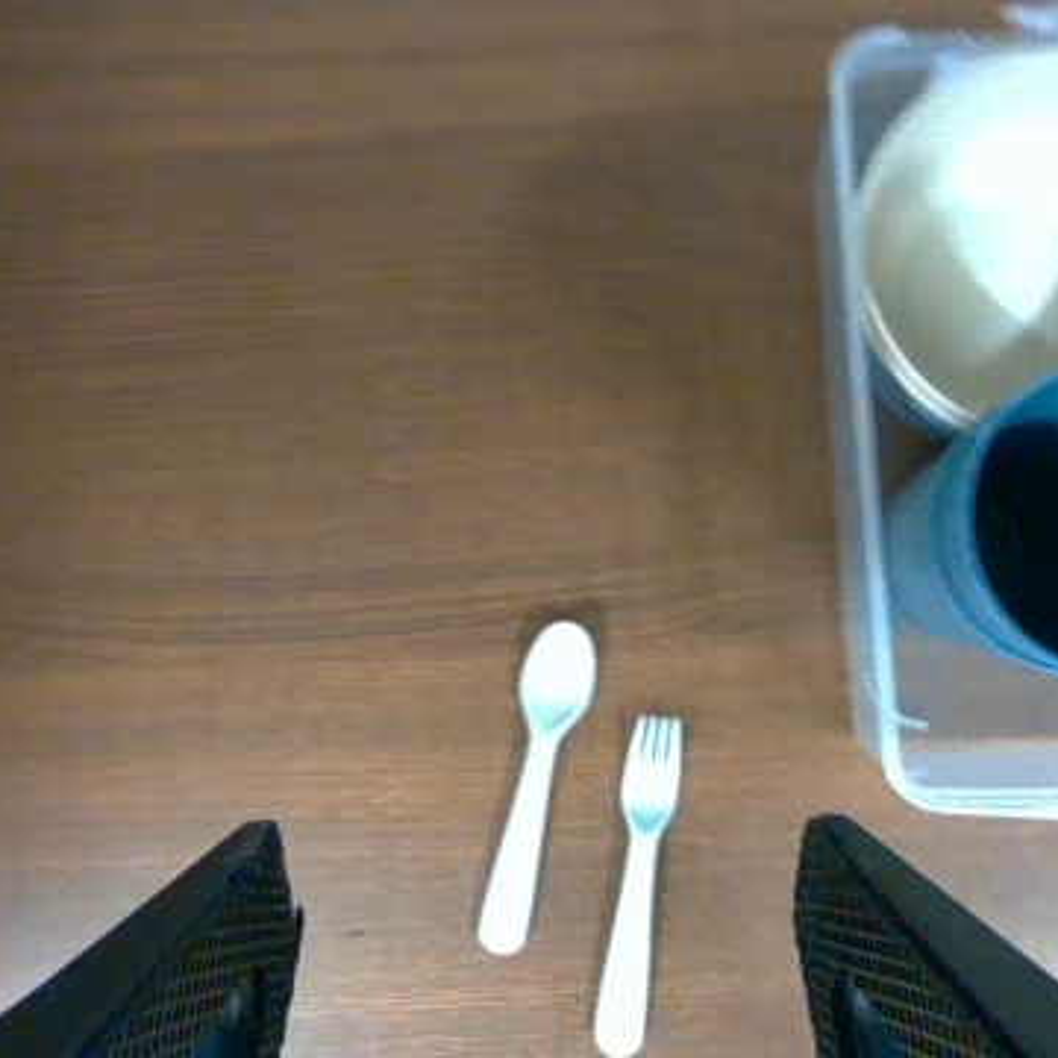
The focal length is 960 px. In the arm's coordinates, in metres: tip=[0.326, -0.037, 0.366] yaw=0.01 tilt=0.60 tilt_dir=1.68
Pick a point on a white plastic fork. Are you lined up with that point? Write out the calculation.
White plastic fork: pixel (653, 762)
Where the gripper would land if lowered vertically: (602, 704)
Error right in the picture ≈ 0.025 m
Error up in the picture ≈ -0.027 m
Picture right, in the arm's axes = (cos(yaw), sin(yaw)) = (cos(0.01), sin(0.01)) = (1.000, 0.010)
Picture up, in the arm's axes = (-sin(yaw), cos(yaw)) = (-0.010, 1.000)
Move = error right × picture right + error up × picture up = 0.025 × (1.000, 0.010) + (-0.027) × (-0.010, 1.000) = (0.025, -0.027) m
Target = tip + move = (0.326, -0.037) + (0.025, -0.027) = (0.351, -0.064) m
Distance to move = √(0.025² + (-0.027)²) = 0.037 m
Lined up (within 0.02 m)? 0.037 ≥ 0.02, so no
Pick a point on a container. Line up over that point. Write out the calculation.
Container: pixel (1006, 739)
Where the gripper would land if lowered vertically: (602, 704)
Error right in the picture ≈ 0.193 m
Error up in the picture ≈ -0.014 m
Picture right, in the arm's axes = (cos(yaw), sin(yaw)) = (cos(0.01), sin(0.01)) = (1.000, 0.010)
Picture up, in the arm's axes = (-sin(yaw), cos(yaw)) = (-0.010, 1.000)
Move = error right × picture right + error up × picture up = 0.193 × (1.000, 0.010) + (-0.014) × (-0.010, 1.000) = (0.193, -0.012) m
Target = tip + move = (0.326, -0.037) + (0.193, -0.012) = (0.519, -0.049) m
Distance to move = √(0.193² + (-0.012)²) = 0.193 m
Lined up already (within 0.02 m)? 0.193 ≥ 0.02, so no
